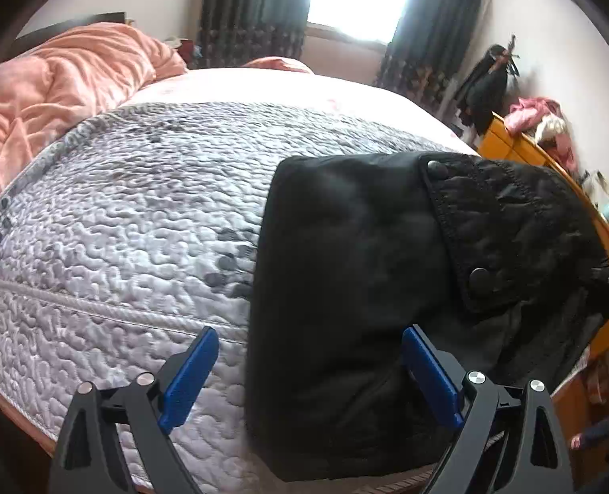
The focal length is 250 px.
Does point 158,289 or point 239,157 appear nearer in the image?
point 158,289

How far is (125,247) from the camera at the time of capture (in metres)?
0.24

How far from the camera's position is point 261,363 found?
0.13 m

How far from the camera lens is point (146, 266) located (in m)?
0.23

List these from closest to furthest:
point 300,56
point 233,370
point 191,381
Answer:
point 191,381, point 233,370, point 300,56

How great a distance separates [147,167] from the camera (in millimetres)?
326

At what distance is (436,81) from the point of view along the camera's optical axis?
2.73 m

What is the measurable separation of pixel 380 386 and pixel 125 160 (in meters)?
0.47

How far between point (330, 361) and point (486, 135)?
9.546ft

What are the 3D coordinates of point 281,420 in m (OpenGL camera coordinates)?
(-0.013, -0.097, -0.112)

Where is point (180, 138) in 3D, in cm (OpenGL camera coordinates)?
(-24.5, 21.8, -40.6)

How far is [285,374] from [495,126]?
9.377 feet

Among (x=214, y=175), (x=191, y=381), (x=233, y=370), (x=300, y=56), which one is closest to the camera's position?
(x=191, y=381)

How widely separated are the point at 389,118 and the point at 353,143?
1.275ft

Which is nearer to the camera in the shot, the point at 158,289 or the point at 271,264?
the point at 271,264

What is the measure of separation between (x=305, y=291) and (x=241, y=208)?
0.652 ft

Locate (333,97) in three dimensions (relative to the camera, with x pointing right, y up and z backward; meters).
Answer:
(0.107, 0.577, -0.812)

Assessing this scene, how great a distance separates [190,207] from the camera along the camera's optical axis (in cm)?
29.1

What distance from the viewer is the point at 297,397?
0.372 feet

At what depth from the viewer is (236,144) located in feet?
1.34

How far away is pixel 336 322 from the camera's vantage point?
122 mm

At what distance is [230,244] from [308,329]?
0.17 meters

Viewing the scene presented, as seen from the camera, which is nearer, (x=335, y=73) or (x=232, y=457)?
(x=232, y=457)
